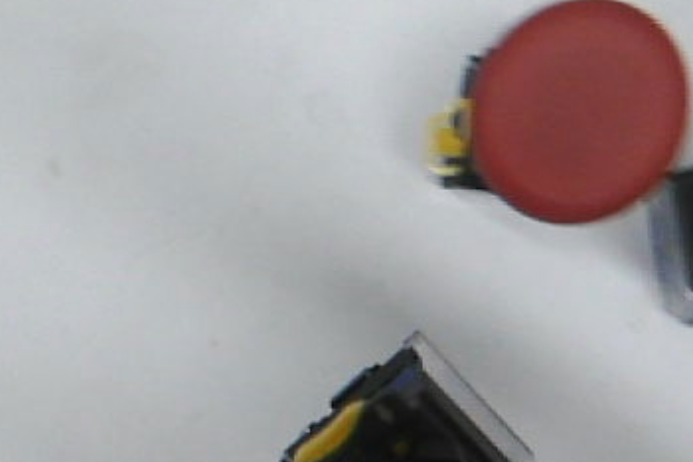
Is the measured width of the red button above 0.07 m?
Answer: no
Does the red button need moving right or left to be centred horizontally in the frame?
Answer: left
